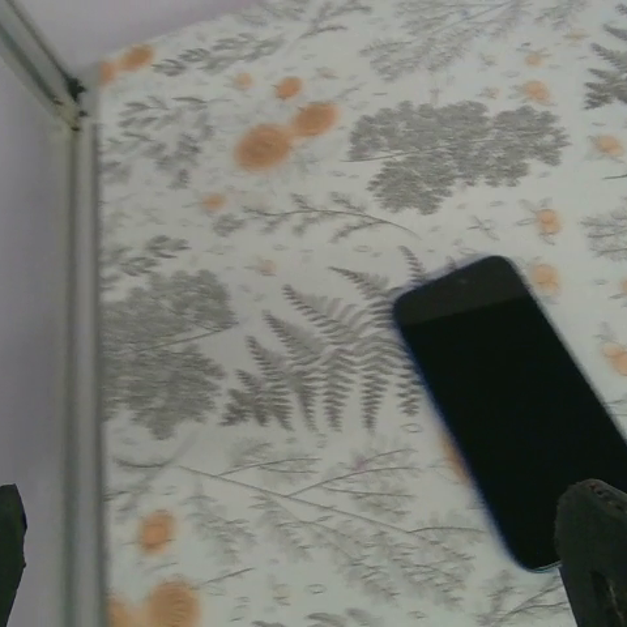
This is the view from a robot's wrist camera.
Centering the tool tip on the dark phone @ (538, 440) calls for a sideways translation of 0.118 metres to the right.
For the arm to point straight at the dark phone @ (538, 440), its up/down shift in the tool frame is 0.094 metres down.
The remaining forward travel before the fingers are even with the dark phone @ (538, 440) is 0.143 metres.
